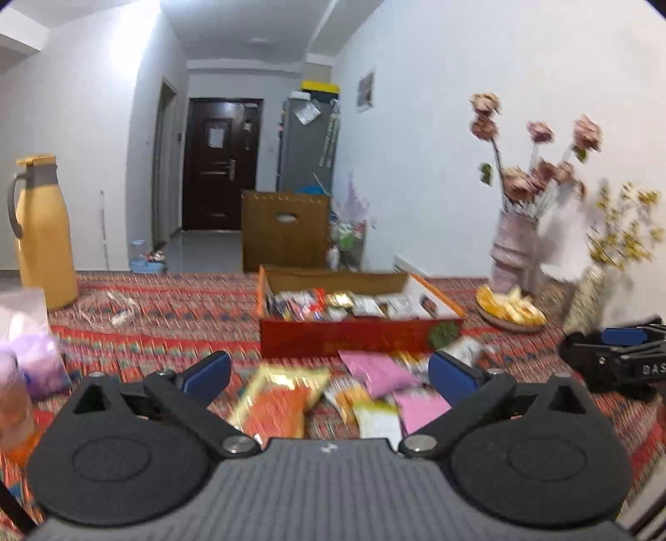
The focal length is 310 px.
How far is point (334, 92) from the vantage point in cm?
291.0

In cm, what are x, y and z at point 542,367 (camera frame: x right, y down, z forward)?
(37.9, 16.2, 44.5)

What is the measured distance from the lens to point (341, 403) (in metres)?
0.345

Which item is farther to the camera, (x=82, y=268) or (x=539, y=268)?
(x=82, y=268)

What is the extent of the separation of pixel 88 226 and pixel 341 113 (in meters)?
2.690

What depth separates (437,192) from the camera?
4.527 ft

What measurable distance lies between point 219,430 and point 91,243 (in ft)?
10.178

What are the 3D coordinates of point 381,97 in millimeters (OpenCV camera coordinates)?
(356, -1273, 1928)

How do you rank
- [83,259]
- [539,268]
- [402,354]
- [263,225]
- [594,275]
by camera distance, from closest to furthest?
[402,354] < [594,275] < [539,268] < [263,225] < [83,259]

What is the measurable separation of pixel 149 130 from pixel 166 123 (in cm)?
85.4

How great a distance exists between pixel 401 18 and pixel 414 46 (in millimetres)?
389

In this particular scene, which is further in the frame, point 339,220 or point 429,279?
point 339,220

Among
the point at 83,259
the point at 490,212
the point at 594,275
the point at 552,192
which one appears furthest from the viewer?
the point at 83,259

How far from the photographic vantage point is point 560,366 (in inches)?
17.59

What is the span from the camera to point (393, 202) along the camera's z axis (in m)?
1.838

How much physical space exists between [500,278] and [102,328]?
958 millimetres

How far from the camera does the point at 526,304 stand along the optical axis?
652 millimetres

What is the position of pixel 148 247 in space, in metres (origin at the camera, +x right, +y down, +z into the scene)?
(-2.013, -0.327, 3.011)

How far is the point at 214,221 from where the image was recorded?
456.4 cm

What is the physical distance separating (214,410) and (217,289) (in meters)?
0.372

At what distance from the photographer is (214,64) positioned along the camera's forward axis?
11.636 ft

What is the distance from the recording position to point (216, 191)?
4443 millimetres

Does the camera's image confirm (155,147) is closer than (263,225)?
No
